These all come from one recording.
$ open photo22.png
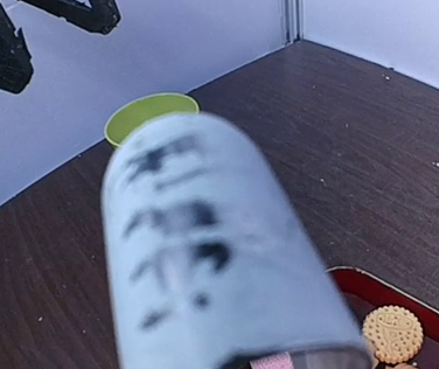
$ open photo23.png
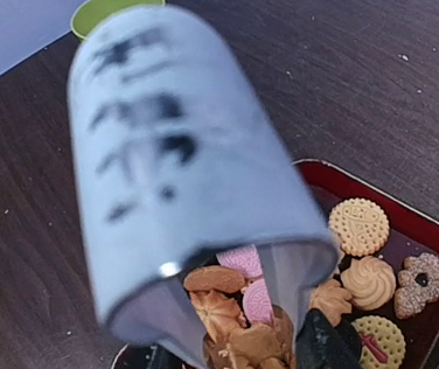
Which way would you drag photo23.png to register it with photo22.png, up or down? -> down
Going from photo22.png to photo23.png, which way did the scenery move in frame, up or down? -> up
